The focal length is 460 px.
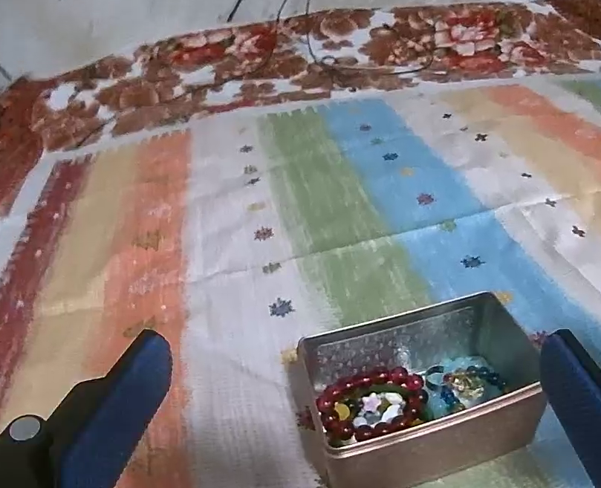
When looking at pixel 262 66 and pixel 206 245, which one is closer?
pixel 206 245

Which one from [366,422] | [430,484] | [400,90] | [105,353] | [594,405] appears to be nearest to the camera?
[594,405]

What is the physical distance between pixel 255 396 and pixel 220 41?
0.992 meters

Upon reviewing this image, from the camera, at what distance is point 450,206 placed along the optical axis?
0.502m

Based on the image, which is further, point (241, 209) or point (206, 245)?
point (241, 209)

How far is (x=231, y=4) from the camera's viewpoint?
1079 millimetres

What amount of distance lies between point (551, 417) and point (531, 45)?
40.53 inches

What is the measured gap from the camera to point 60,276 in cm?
48.4

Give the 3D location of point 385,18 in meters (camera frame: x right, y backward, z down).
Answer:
(0.207, -1.042, -0.571)

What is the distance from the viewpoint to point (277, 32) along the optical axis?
1072 mm

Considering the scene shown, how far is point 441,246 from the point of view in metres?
0.450

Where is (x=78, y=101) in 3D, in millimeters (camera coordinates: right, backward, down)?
(-520, -927, -314)

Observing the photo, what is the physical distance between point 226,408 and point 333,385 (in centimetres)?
8.2

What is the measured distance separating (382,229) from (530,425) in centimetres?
28.1

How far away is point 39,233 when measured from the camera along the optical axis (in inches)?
22.27

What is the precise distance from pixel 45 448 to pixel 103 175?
26.65 inches

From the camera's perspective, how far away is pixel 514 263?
41.4cm

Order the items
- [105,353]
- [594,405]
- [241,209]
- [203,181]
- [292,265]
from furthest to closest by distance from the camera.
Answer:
[203,181] > [241,209] > [292,265] > [105,353] > [594,405]

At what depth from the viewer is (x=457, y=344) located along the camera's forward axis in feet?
1.065

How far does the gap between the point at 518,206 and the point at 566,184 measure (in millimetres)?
93

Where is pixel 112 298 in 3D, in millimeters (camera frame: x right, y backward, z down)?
(-195, -444, 59)

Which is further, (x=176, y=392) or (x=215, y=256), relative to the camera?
(x=215, y=256)

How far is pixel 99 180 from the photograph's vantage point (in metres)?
0.668
